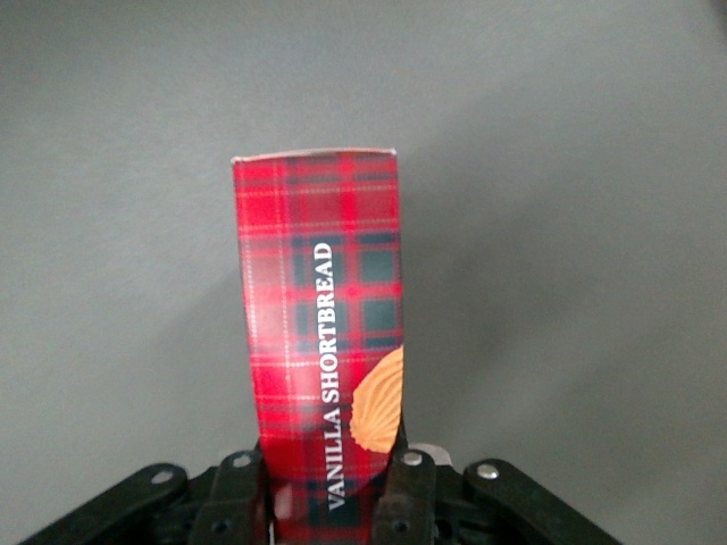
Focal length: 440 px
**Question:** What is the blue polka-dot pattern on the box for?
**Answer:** It's not blue polka dots; it's mostly red tartan.

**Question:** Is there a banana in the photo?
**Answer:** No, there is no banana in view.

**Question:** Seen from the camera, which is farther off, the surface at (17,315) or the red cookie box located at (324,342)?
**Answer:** surface at (17,315)

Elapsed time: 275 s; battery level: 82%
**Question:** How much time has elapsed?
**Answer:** The elapsed time is 275 s.

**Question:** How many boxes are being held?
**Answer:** Just one.

